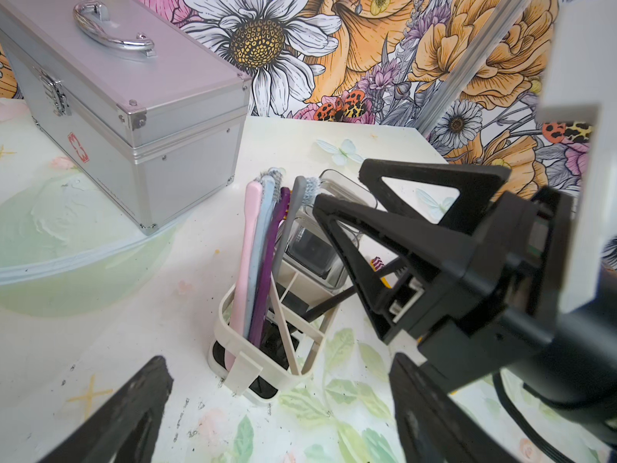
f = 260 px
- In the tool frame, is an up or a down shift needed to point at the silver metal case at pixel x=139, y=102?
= up
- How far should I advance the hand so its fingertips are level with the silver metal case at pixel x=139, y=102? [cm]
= 18.2
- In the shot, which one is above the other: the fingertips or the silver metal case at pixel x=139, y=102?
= the silver metal case at pixel x=139, y=102
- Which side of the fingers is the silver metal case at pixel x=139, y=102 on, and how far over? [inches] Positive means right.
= -4.8
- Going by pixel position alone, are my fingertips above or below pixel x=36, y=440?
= above
